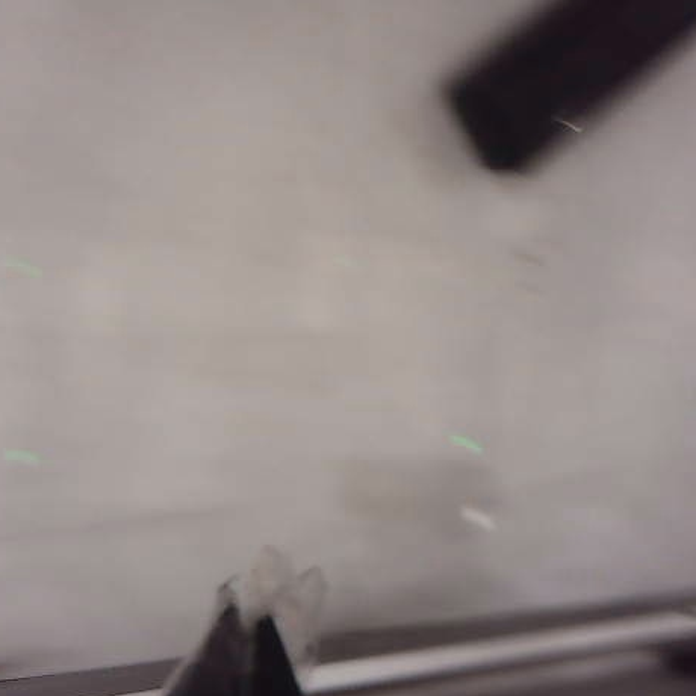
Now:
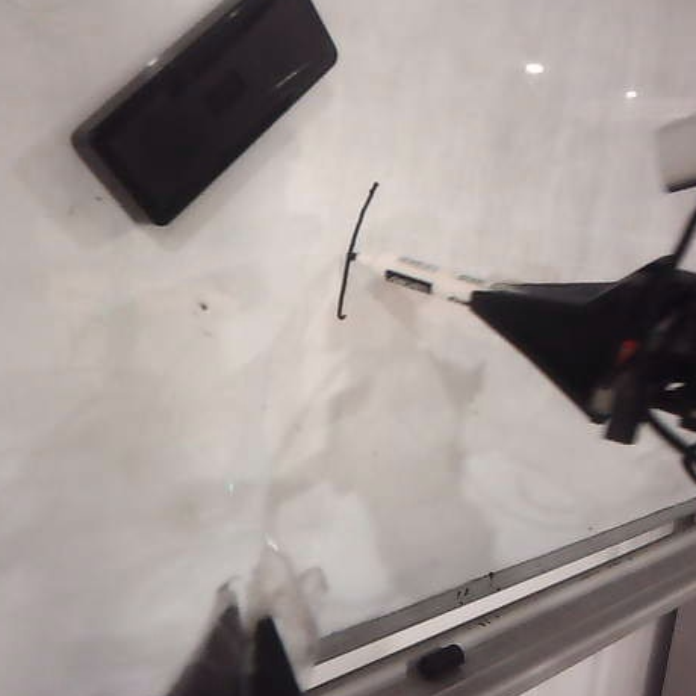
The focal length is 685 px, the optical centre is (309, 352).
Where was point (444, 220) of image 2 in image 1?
out of view
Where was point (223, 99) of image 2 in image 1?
[594, 39]
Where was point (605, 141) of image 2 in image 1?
out of view
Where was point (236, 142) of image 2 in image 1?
[600, 86]
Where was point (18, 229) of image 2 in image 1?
[376, 172]
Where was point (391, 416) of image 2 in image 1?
out of view
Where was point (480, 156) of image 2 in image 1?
out of view
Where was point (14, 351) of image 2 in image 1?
[356, 289]
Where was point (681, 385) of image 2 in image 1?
out of view
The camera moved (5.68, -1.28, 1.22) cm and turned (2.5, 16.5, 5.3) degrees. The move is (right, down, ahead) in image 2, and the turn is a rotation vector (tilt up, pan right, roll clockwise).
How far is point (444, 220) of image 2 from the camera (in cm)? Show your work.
Same point in image 1: out of view, so can't triangulate
Estimated depth ~ 43.0 cm
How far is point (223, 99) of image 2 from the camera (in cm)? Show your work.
Same point in image 1: (594, 39)
Lens distortion: small
Without the rotation = (594, 39) rotated by (-2.5, -16.5, -5.3) degrees = (354, 80)
Parallax in x = 354 - 223 = 131 px
Pixels from centre = 354 - 309 = 45 px
Depth = (focal length * move right - pixels from centre * move ahead) / parallax = (685 * 5.68 - 45 * 1.22) / 131 = (3890.8 - 54.9) / 131 = 3835.9 / 131 = 29.3 cm
